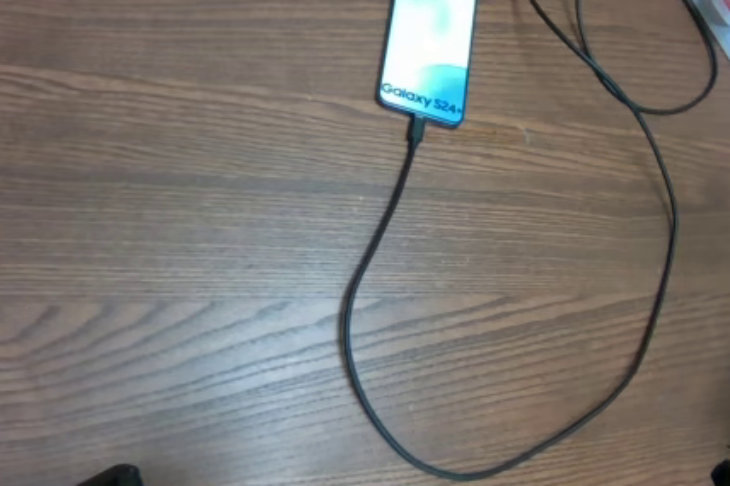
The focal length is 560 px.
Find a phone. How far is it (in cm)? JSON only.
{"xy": [432, 28], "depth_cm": 47.3}
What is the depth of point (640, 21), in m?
0.58
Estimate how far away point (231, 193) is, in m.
0.39
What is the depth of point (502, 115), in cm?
48.8
